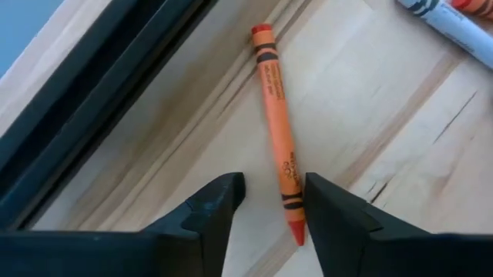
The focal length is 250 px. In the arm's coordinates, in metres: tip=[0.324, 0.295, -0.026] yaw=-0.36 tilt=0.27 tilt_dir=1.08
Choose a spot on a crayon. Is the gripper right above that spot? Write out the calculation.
Crayon: pixel (264, 41)
Spot straight below the gripper: (271, 184)
Error right in the picture ≈ -0.006 m
Error up in the picture ≈ 0.053 m
Picture right, in the arm's axes = (cos(yaw), sin(yaw)) = (cos(-0.36), sin(-0.36)) = (0.936, -0.352)
Picture up, in the arm's axes = (-sin(yaw), cos(yaw)) = (0.352, 0.936)
Move = error right * picture right + error up * picture up = -0.006 * (0.936, -0.352) + 0.053 * (0.352, 0.936) = (0.013, 0.052) m
Goal = tip + move = (0.324, 0.295) + (0.013, 0.052) = (0.337, 0.347) m
Distance to move = sqrt(0.013^2 + 0.052^2) = 0.054 m
Lined up (within 0.02 m)? 0.054 >= 0.02, so no
